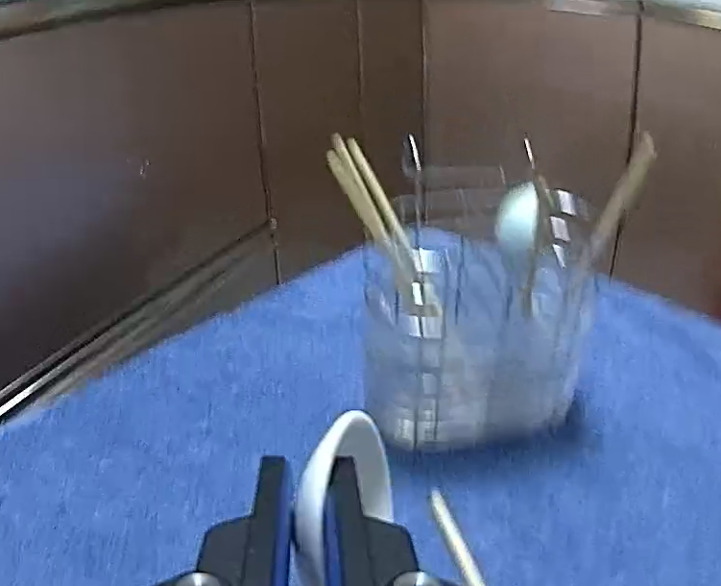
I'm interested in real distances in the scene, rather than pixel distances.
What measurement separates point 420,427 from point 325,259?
0.65 metres

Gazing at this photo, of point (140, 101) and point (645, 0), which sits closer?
point (140, 101)

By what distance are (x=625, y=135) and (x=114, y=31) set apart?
96.6cm

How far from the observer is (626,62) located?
100.6cm

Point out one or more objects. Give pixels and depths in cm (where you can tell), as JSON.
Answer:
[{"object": "blue-covered bench", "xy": [683, 440], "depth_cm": 35.6}, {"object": "glossy white spoon", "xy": [314, 488]}, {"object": "clear utensil holder", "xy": [476, 334]}]

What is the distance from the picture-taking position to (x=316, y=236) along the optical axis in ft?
3.05

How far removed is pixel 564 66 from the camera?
1070 mm

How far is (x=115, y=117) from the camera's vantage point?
20.47 inches

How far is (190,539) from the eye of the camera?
293 mm

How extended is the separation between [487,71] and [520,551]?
106.3 centimetres

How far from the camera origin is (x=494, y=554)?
0.29 metres

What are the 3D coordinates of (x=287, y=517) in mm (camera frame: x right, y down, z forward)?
(-12, 39, 96)

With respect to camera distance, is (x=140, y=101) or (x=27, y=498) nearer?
(x=27, y=498)

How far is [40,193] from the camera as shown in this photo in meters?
0.46

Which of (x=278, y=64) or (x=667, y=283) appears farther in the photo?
(x=667, y=283)

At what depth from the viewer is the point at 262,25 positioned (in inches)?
27.17

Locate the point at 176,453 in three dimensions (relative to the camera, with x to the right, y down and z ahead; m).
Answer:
(-0.117, 0.102, 0.352)

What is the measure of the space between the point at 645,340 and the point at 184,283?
49.7 centimetres
